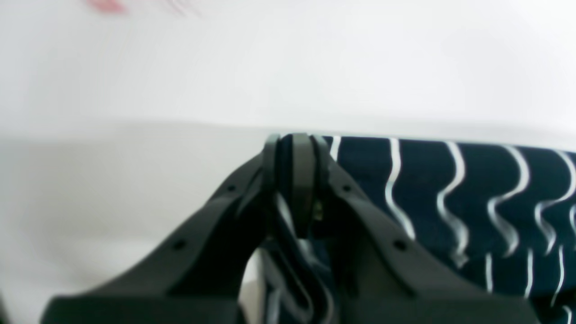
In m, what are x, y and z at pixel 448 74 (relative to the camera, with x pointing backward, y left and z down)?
(-0.147, -0.094, -0.054)

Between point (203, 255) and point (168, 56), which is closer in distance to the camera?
point (203, 255)

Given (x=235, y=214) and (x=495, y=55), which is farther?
(x=495, y=55)

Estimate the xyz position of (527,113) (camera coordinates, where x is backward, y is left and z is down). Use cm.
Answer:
(-14.3, -13.9, -3.1)

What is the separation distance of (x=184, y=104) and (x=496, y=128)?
0.652 ft

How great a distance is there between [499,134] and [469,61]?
0.048m

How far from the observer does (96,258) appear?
0.615ft

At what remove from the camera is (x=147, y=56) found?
167 millimetres

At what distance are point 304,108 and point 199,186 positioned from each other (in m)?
0.090

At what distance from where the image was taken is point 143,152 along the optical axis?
174 mm

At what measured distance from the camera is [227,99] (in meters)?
0.163

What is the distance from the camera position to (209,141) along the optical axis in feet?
0.549

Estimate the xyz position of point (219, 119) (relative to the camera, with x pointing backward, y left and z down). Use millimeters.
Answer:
(-165, 49, -30)

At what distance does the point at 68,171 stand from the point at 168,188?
0.273 feet

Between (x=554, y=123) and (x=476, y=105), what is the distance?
4.6 cm

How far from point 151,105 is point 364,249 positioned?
169mm

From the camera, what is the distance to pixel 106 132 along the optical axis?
17.6cm

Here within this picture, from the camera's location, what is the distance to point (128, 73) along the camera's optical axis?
0.170 m

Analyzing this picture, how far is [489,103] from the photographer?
0.476ft

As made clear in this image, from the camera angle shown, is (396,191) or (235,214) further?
(396,191)

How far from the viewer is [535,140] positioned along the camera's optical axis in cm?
14.3
